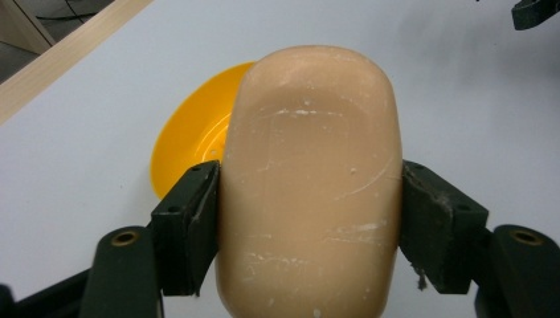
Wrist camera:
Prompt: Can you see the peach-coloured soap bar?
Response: yes

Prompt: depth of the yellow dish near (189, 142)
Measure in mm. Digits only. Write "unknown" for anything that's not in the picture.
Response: 209

